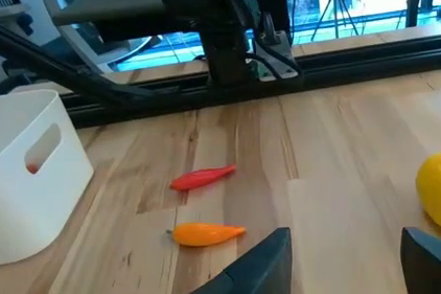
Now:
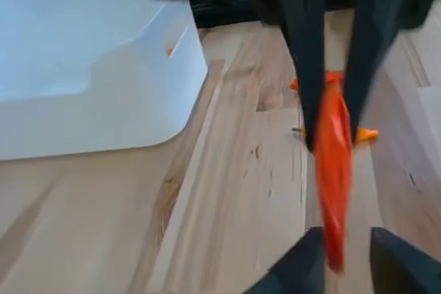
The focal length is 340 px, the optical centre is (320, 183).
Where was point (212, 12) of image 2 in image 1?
[104, 112]
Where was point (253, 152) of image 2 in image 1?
[125, 259]
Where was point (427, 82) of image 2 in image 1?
[296, 173]
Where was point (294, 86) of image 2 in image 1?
[173, 187]
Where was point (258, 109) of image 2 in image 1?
[138, 211]
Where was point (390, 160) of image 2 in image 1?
hidden
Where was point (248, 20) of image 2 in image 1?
[143, 117]
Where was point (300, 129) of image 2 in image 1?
[173, 231]
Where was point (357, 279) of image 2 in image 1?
out of view
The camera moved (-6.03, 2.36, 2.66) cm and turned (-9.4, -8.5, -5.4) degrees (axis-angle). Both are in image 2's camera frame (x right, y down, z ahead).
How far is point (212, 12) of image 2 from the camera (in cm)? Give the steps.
In image 1: (104, 112)
Lens distortion: small
Without the rotation = (104, 112) rotated by (9.4, 8.5, 5.4) degrees = (170, 42)
Shift in x = 170 - 212 = -42 px
Pixels from centre = 170 - 320 = -150 px
Depth = (focal length * move right - pixels from centre * move ahead) / shift = (340 * (-6.03) - (-150) * 2.66) / (-42) = (-2050.2 - (-399)) / (-42) = -1651.2 / (-42) = 39.3 cm
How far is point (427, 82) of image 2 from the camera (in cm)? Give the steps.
In image 1: (296, 173)
Lens distortion: small
Without the rotation = (296, 173) rotated by (9.4, 8.5, 5.4) degrees = (350, 116)
Shift in x = 350 - 427 = -77 px
Pixels from centre = 350 - 320 = 30 px
Depth = (focal length * move right - pixels from centre * move ahead) / shift = (340 * (-6.03) - 30 * 2.66) / (-77) = (-2050.2 - 79.8) / (-77) = -2130 / (-77) = 27.7 cm
